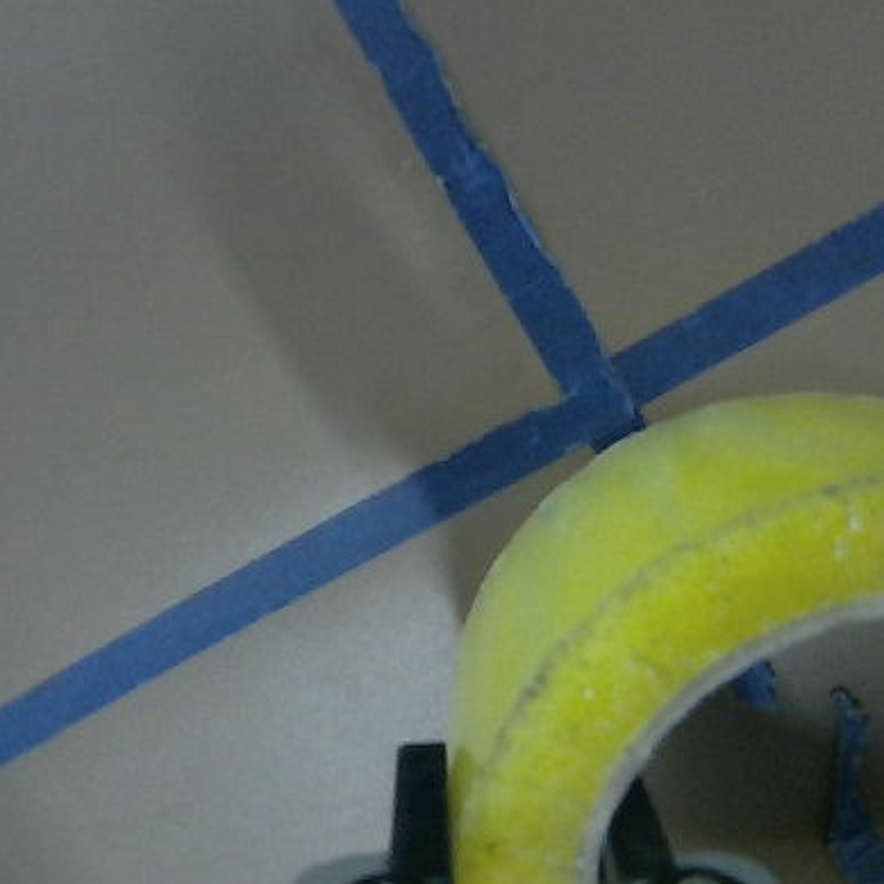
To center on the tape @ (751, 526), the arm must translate right.
